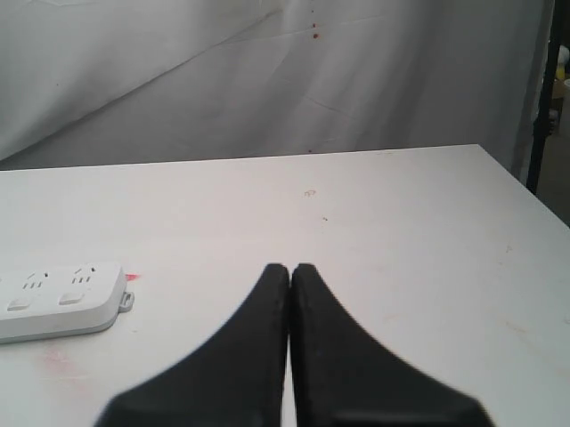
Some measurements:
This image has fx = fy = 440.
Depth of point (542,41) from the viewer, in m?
I'd estimate 0.869 m.
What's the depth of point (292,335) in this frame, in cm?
Depth: 10.3 cm.
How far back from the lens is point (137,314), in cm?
Its depth is about 39.5 cm.
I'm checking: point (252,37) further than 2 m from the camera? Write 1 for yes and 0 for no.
0
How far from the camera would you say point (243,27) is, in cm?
I'd say 83.9 cm.
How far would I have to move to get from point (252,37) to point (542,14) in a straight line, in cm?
I'd say 56.2 cm.
